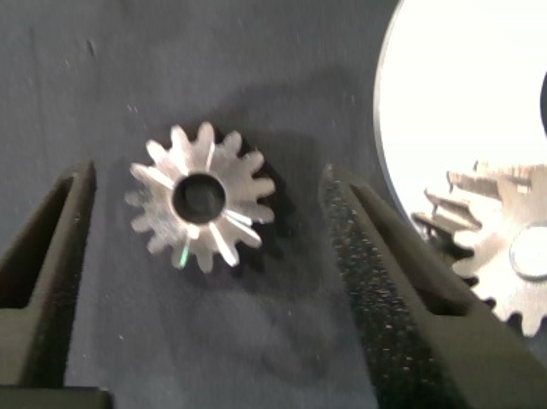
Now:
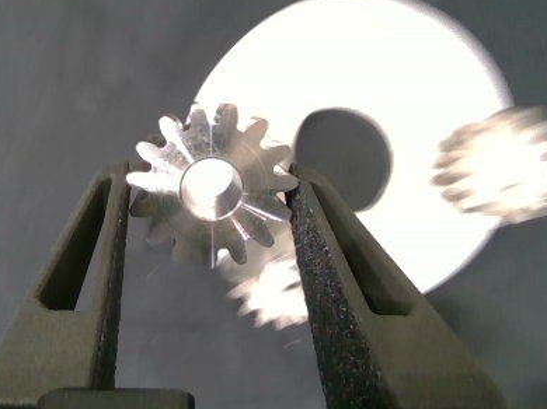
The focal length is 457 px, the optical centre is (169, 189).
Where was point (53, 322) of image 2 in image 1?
on the gripper
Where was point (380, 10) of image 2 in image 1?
out of view
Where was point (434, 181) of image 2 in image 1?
out of view
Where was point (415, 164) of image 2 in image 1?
out of view
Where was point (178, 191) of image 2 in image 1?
moved
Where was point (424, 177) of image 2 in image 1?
out of view
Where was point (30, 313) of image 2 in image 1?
on the gripper
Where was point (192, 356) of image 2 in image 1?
[335, 346]
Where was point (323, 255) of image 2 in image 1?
on the gripper
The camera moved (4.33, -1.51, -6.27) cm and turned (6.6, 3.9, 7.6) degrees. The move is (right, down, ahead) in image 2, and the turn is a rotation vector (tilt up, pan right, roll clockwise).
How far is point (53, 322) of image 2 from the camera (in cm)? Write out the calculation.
Same point in image 1: it moves with the camera, so can't triangulate
Depth by eye ≈ 7.2 cm
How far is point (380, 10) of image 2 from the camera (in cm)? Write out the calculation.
Same point in image 1: out of view, so can't triangulate
Depth by eye ≈ 19.2 cm
